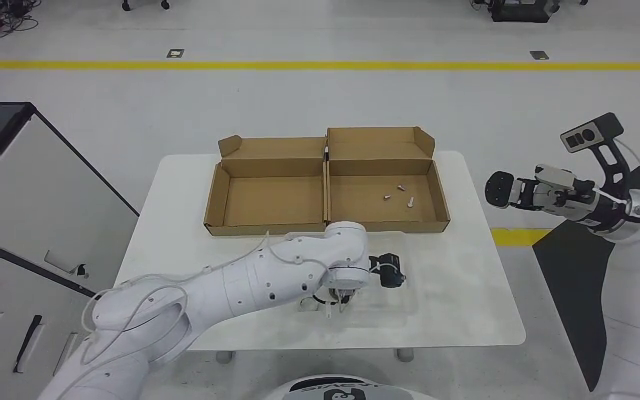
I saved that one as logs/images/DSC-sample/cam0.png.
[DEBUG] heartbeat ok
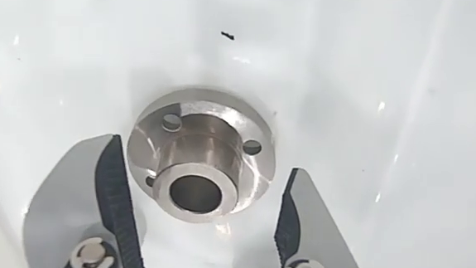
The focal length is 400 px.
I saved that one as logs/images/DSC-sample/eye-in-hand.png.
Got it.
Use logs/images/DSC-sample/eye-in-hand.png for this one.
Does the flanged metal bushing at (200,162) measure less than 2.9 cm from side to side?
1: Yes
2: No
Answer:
2
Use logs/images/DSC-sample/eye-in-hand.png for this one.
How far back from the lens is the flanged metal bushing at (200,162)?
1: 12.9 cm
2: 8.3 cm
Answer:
1
